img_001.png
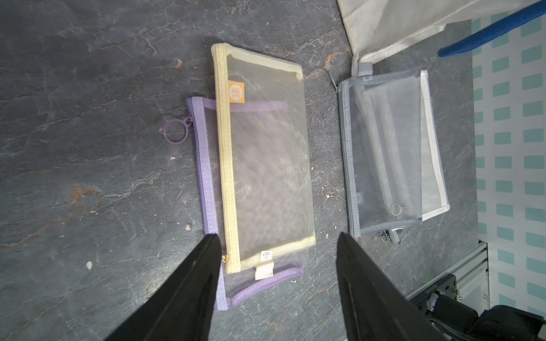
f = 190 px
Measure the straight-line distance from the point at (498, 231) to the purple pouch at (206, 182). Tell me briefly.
My estimate is 77.4 centimeters.

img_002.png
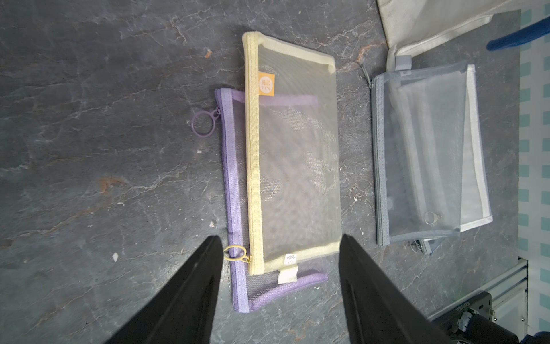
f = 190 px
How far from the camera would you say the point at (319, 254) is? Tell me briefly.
The depth is 24.4 centimeters.

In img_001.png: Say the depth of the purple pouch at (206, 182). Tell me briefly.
20.5 centimeters or so.

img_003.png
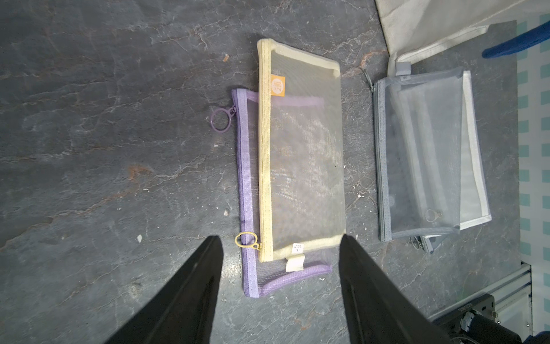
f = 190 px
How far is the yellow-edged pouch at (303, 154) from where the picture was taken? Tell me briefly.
About 24.7 centimeters from the camera.

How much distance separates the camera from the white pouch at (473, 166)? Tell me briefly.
Maybe 29.0 centimeters.

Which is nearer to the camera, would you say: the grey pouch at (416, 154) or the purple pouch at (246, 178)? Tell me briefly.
The purple pouch.

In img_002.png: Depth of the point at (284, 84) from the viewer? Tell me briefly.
22.0 centimeters, roughly.

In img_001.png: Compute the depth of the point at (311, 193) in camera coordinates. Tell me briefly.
Close to 27.0 centimeters.

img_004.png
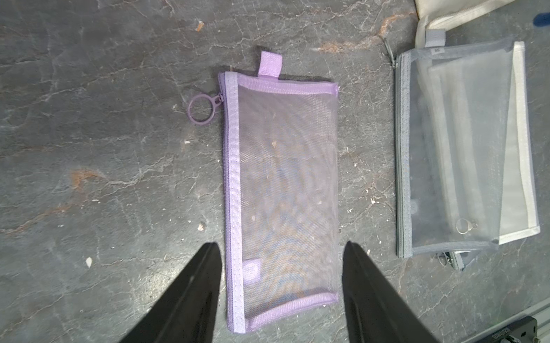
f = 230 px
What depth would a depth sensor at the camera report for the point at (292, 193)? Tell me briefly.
Depth: 23.4 centimeters.

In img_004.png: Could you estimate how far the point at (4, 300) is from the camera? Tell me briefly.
Approximately 16.3 centimeters.

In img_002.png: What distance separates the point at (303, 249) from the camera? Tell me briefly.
Roughly 23.5 centimeters.

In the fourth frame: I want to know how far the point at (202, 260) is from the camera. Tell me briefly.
Approximately 8.5 centimeters.

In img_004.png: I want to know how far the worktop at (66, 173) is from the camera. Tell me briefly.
Roughly 16.8 centimeters from the viewpoint.

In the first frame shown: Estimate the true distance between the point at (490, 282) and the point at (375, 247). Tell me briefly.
Roughly 52.6 centimeters.

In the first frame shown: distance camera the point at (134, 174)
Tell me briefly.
Maybe 17.9 centimeters.

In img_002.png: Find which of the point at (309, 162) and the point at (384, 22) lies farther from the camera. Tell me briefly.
It's the point at (384, 22).

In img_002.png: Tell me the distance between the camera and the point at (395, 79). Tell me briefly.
Maybe 26.6 centimeters.

